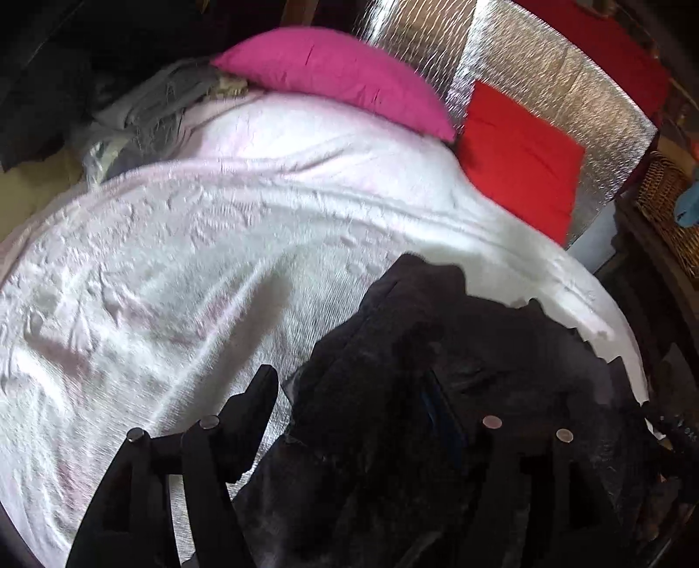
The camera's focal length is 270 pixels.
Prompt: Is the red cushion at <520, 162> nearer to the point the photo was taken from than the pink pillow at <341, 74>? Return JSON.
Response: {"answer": false}

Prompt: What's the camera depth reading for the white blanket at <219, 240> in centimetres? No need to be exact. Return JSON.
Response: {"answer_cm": 23}

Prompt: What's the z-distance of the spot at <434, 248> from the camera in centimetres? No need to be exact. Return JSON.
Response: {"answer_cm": 32}

